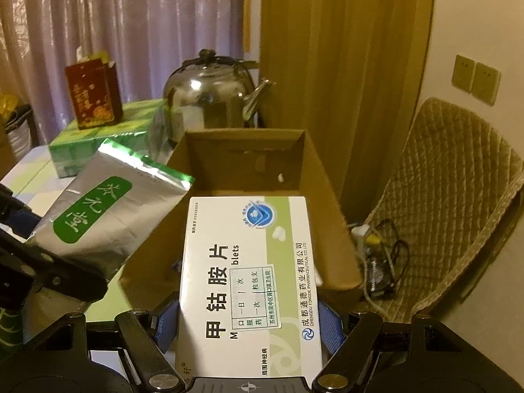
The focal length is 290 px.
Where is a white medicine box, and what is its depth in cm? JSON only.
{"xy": [248, 282], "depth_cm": 13.4}
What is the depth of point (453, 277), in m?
0.52
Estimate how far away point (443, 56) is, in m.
0.56
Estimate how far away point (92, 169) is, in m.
0.18
